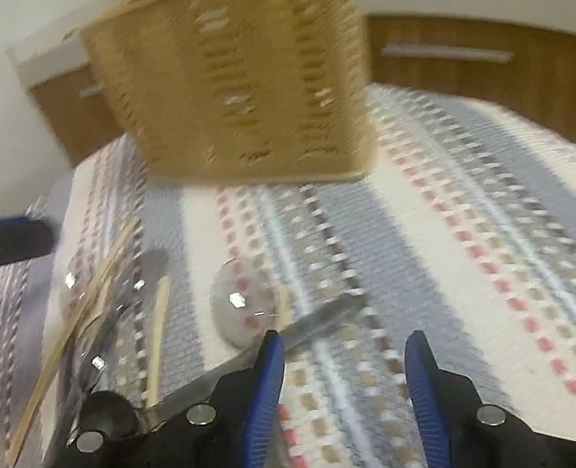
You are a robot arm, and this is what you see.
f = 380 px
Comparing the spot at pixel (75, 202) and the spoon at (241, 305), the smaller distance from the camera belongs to the spoon at (241, 305).
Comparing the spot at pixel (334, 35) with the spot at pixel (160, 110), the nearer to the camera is the spot at pixel (334, 35).
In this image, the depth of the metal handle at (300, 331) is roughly 7.2 in.
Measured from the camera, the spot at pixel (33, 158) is 23.5 in away.
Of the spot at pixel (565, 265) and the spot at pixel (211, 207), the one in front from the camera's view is the spot at pixel (565, 265).
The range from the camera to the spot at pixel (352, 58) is 7.5 in.
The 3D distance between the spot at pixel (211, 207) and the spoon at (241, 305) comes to 3.4 in.
